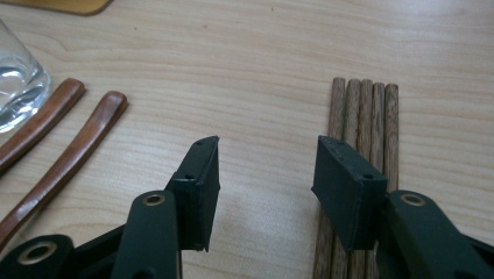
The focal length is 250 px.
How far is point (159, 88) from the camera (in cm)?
16.8
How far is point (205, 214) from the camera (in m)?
0.07
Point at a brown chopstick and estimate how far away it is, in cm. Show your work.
Position in the image: (112, 106)
Edge pixels: (53, 165), (69, 179)
Span in the image = sqrt((69 - 53)**2 + (179 - 165)**2) = 21 px
Actual span ~ 1.2 cm
Distance from the camera = focal length * actual span / span in the image = 250 * 1.2 / 21 = 14.3 cm
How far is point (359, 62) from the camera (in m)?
0.17
